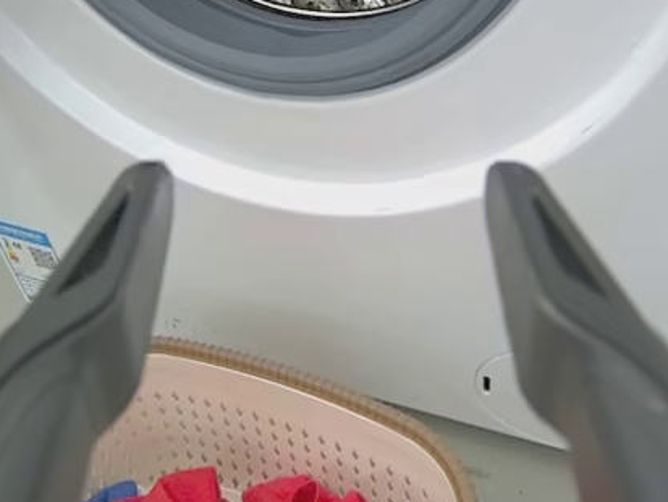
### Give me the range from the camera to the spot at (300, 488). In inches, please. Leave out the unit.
22.3

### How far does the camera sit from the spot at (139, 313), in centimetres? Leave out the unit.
9.6

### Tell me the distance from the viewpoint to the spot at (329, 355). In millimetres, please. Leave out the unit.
647

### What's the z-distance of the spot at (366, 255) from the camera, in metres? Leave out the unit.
0.544

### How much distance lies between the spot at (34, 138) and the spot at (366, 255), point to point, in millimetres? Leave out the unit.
266

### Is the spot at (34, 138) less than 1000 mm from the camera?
yes

